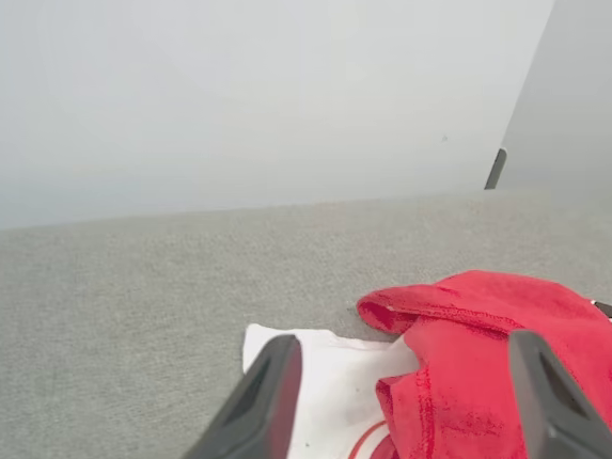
The estimated depth of the garment located at (x=458, y=446) from the camera is 21.3 centimetres.
Measured from the camera, the spot at (x=127, y=295) sits behind the spot at (x=146, y=444) by 9.0 centimetres.
Weighing the spot at (x=122, y=108) against the spot at (x=483, y=429) for camera distance, the nearer is the spot at (x=483, y=429).
The range from the camera to the spot at (x=404, y=281) is 40.1 centimetres.
Relative to the camera, the spot at (x=393, y=402) sits at a depth of 21.8 centimetres.
Taking depth into account, the spot at (x=404, y=281) and the spot at (x=122, y=183) are 36.5 centimetres apart.
Relative to the camera, the spot at (x=122, y=183) sits at a depth of 62.9 centimetres.
